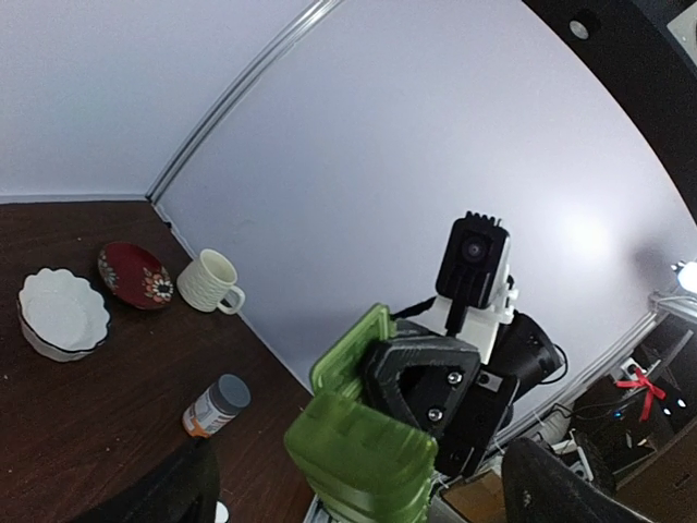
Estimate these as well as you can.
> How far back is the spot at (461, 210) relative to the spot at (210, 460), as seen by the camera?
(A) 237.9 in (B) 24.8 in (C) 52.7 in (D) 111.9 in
(B) 24.8 in
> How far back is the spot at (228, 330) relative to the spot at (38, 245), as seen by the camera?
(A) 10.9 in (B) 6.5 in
(A) 10.9 in
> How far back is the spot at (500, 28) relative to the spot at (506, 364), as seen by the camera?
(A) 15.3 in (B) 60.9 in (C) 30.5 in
(A) 15.3 in
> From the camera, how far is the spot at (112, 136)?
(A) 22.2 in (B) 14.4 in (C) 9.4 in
(A) 22.2 in
